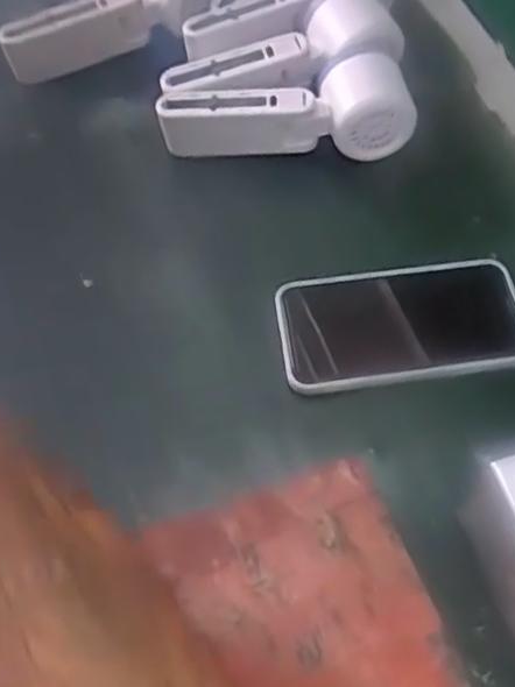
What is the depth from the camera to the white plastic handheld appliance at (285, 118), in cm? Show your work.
Opposite edges: (168, 151), (413, 100)
Real span parallel to the image plane: about 16.2 cm
Span in the image = sqrt((413 - 168)^2 + (151 - 100)^2) = 250 px
Focal length: about 730 px
Depth = focal length * real span / span in the image = 730 * 16.2 / 250 = 47.3 cm
